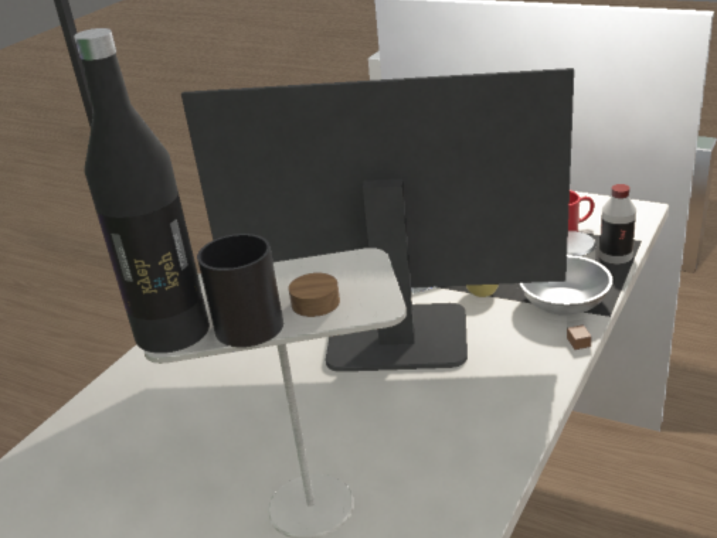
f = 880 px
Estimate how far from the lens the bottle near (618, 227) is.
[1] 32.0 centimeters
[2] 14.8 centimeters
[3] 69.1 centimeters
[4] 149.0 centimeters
4
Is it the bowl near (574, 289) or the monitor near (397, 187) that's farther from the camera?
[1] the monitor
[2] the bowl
2
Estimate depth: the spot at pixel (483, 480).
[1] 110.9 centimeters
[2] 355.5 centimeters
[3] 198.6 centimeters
1
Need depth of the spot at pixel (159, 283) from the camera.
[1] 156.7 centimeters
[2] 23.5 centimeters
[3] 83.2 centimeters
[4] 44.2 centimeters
3
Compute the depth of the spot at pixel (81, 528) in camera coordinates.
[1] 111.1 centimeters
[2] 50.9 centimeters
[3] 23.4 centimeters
1
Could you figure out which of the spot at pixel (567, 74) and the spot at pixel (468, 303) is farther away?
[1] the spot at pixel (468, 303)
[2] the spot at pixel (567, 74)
1
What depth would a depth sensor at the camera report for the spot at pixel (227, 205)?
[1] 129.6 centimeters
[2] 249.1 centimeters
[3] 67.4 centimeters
1
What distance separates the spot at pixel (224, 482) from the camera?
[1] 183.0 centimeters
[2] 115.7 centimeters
2
